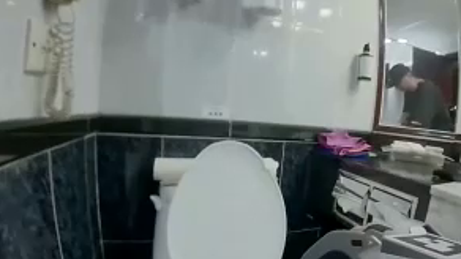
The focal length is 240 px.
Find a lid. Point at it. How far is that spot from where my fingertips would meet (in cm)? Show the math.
Where the fingertips would meet: pixel (262, 255), depth ≈ 11.0 cm
Lid: pixel (228, 213), depth ≈ 67.8 cm
Ahead = object depth − fingertip depth = 67.8 − 11.0 = 56.8 cm
Right of the fingertips ≈ -6.1 cm
Down from the fingertips ≈ 14.5 cm
Distance = √(ahead² + right² + down²) = √(56.8² + (-6.1)² + 14.5²) = 58.9 cm
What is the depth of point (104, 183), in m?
0.76
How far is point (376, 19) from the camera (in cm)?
100.4
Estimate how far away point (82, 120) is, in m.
0.59
